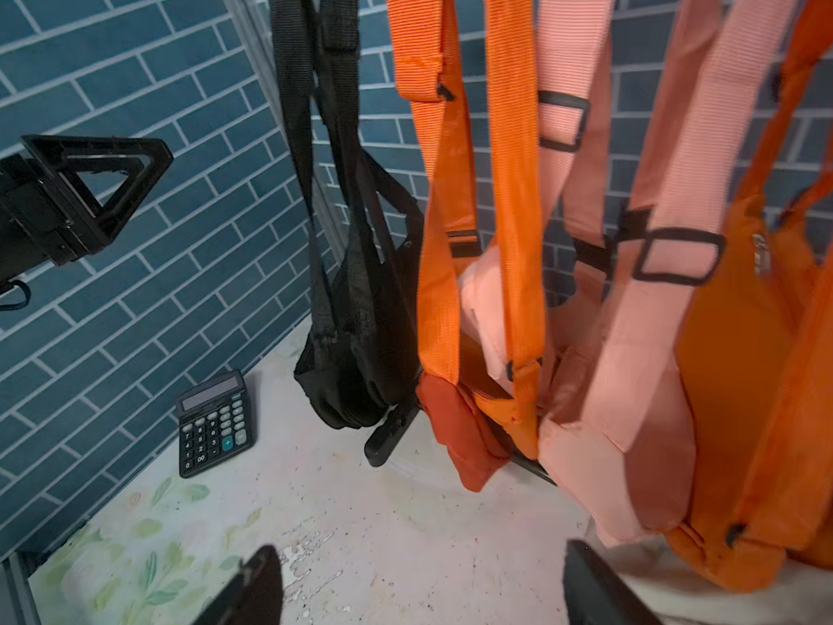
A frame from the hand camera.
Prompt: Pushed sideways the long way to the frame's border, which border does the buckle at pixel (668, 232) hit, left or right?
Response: left

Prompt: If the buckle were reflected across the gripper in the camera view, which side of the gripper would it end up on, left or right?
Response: left

